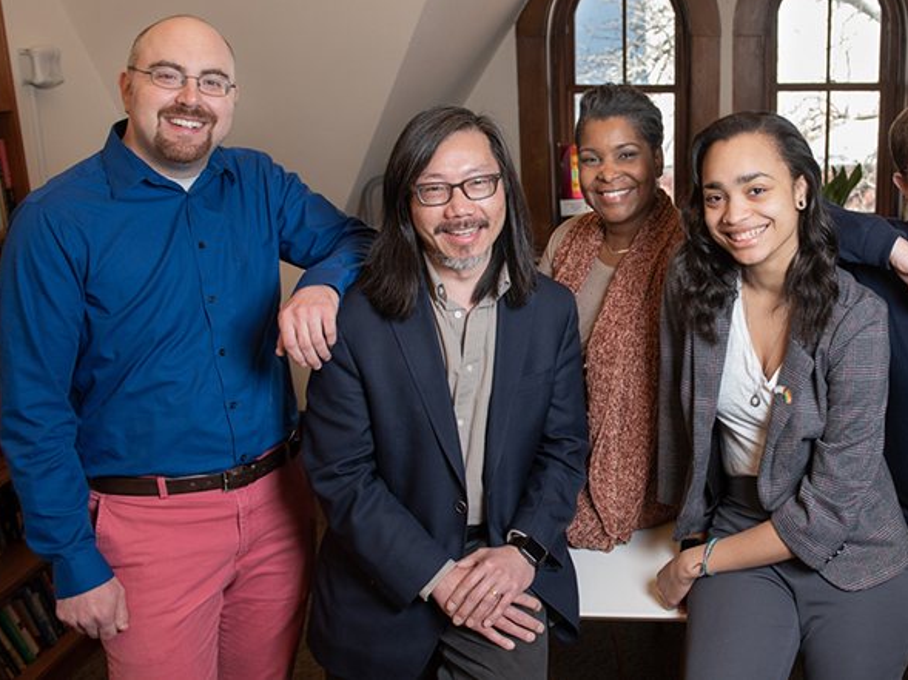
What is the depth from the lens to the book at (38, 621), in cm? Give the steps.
Edge pixels: (19, 590), (50, 647)
True size across the line of sight ≈ 18.7 cm
Apparent size = √((50 - 19)² + (647 - 590)²) = 65 px
Focal length ≈ 900 px
Depth = focal length · true size / apparent size = 900 · 18.7 / 65 = 258.9 cm
